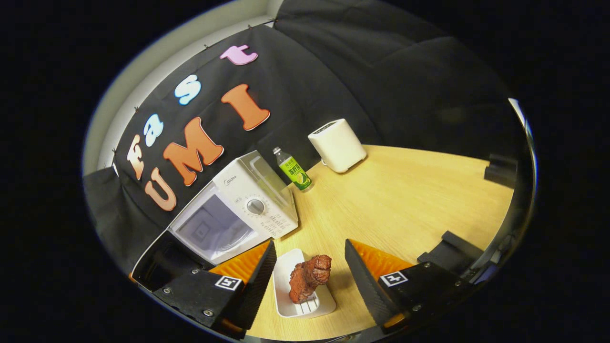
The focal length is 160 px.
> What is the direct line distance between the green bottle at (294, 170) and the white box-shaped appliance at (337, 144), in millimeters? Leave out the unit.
190
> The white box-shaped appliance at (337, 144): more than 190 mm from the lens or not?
Yep.
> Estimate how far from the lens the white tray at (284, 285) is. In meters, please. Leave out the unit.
0.189
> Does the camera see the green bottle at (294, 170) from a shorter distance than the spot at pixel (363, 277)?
Nope.
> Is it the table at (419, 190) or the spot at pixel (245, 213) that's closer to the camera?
table at (419, 190)
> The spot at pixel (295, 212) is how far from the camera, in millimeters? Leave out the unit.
428
